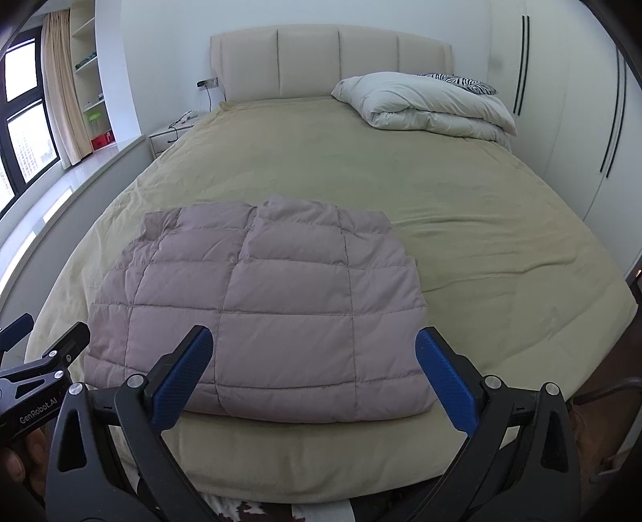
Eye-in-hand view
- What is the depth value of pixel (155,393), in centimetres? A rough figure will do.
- 6 centimetres, roughly.
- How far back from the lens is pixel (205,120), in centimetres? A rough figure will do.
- 120 centimetres or so.
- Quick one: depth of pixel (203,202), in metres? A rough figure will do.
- Pixel (203,202) sits about 0.53 metres away.
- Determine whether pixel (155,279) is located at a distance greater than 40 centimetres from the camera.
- No
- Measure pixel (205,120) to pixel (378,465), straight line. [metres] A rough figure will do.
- Straight line: 1.61 metres.
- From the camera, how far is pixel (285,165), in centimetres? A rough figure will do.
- It's about 66 centimetres away.
